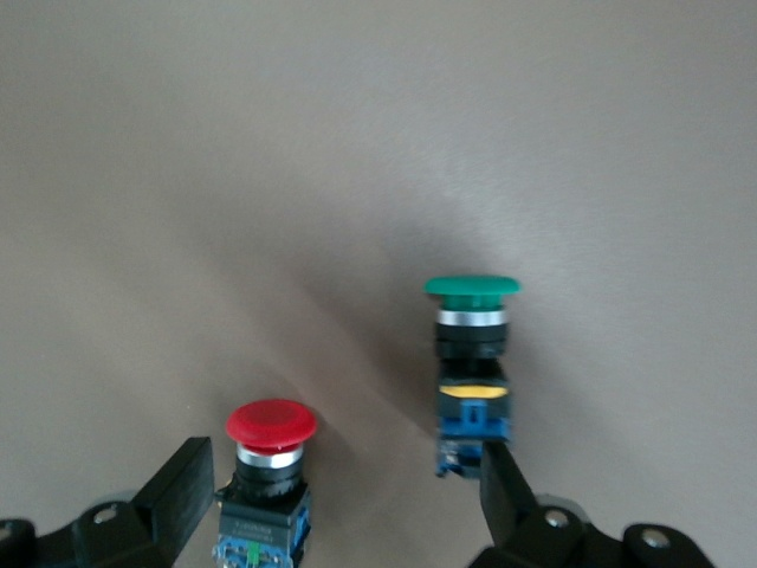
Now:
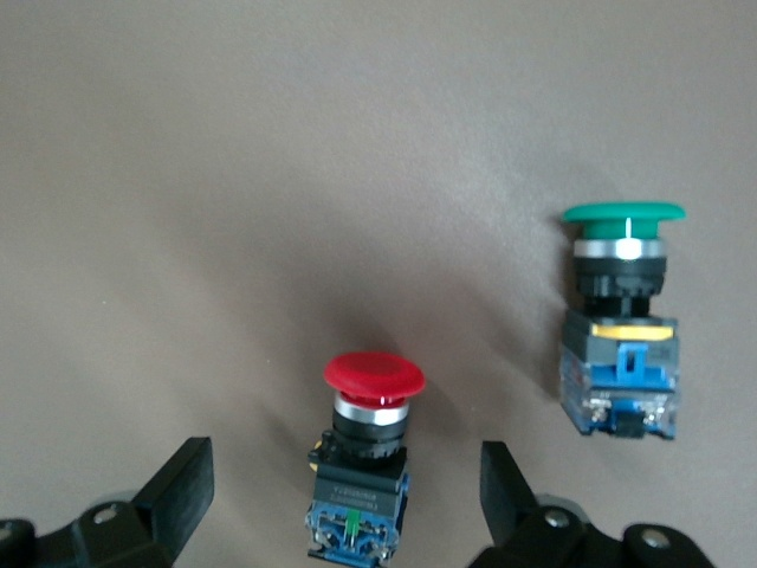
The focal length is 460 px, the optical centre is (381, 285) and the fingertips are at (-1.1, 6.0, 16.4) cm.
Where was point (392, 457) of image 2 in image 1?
[286, 495]
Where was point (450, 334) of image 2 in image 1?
[341, 380]
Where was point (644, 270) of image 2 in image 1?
[486, 336]
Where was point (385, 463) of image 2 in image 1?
[279, 500]
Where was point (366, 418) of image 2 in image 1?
[262, 463]
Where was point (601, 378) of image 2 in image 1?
[451, 428]
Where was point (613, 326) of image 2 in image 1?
[457, 385]
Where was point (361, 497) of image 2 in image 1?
[258, 531]
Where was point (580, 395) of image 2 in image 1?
[436, 441]
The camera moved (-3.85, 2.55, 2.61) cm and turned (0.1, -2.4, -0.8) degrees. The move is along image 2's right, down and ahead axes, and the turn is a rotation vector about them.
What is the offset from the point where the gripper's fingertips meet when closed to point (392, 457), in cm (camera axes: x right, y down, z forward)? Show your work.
In image 1: (286, 495)
Lens distortion: small
With the camera's turn undone = (286, 495) rotated by (-0.1, 2.4, 0.8) degrees = (303, 493)
Disparity in x = 303 − 392 = -89 px
Pixels from centre = 303 − 381 = -78 px
Depth = (focal length × move right − pixels from centre × move ahead) / disparity = (460 × (-3.85) − (-78) × 2.61) / (-89) = (-1771 − (-203.58)) / (-89) = -1567.42 / (-89) = 17.6 cm
Right of the camera = (x − centre x) × depth / focal length = (392 − 381) × 17.6 / 460 = 0.4 cm
Down from the camera = (y − centre y) × depth / focal length = (457 − 285) × 17.6 / 460 = 6.6 cm
Offset = (right, down, depth) − fingertips = (0.4, 6.6, 17.6) − (-1.1, 6.0, 16.4) = (1.5, 0.6, 1.2) cm
Is that point where the fingertips would close? maybe
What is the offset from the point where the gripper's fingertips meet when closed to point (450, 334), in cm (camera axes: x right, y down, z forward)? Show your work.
In image 1: (341, 380)
Lens distortion: small
With the camera's turn undone = (341, 380) rotated by (-0.1, 2.4, 0.8) degrees = (359, 380)
Disparity in x = 359 − 450 = -91 px
Pixels from centre = 359 − 381 = -22 px
Depth = (focal length × move right − pixels from centre × move ahead) / disparity = (460 × (-3.85) − (-22) × 2.61) / (-91) = (-1771 − (-57.42)) / (-91) = -1713.58 / (-91) = 18.8 cm
Right of the camera = (x − centre x) × depth / focal length = (450 − 381) × 18.8 / 460 = 2.8 cm
Down from the camera = (y − centre y) × depth / focal length = (334 − 285) × 18.8 / 460 = 2.0 cm
Offset = (right, down, depth) − fingertips = (2.8, 2.0, 18.8) − (-1.1, 6.0, 16.4) = (3.9, -4.0, 2.4) cm
Is that point where the fingertips would close? no
